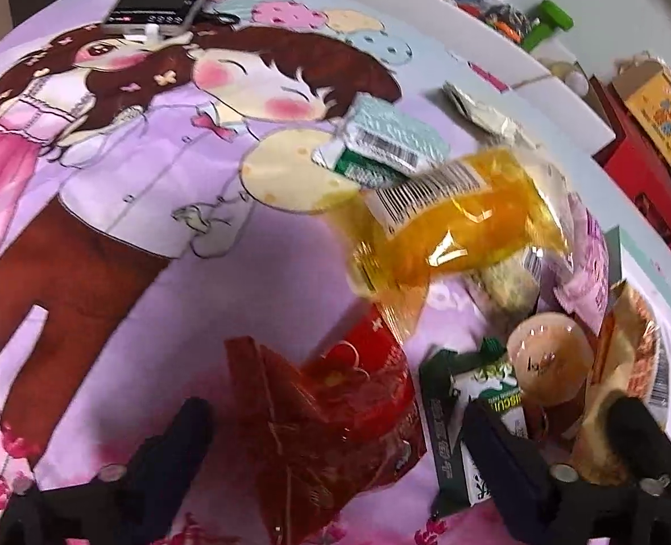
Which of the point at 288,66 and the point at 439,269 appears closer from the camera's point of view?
the point at 439,269

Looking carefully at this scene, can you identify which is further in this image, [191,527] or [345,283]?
[345,283]

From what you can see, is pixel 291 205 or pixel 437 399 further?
pixel 291 205

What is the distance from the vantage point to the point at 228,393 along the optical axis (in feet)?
0.417

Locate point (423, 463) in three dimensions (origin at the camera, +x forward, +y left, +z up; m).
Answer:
(0.141, -0.041, -0.087)

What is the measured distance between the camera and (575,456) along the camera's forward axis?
10.7 centimetres

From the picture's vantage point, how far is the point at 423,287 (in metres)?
0.145

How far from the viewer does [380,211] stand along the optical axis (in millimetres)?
142

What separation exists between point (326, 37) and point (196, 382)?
0.276 m

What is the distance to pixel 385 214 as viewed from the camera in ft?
0.456

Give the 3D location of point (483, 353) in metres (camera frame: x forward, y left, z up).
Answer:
(0.163, -0.075, -0.040)

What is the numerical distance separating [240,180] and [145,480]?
0.139 meters

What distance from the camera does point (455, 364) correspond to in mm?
151

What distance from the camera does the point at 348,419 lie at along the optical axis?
96 mm

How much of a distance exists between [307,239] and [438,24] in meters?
0.363

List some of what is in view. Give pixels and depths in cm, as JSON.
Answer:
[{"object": "round jelly cup", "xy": [550, 366], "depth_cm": 14.7}, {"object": "green biscuit packet", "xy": [446, 439], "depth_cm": 13.7}, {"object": "green-white packet", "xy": [382, 144], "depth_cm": 17.1}, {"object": "crumpled red packet", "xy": [331, 412], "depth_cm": 9.9}]

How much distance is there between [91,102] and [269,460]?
0.220m

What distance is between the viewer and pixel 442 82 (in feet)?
0.889
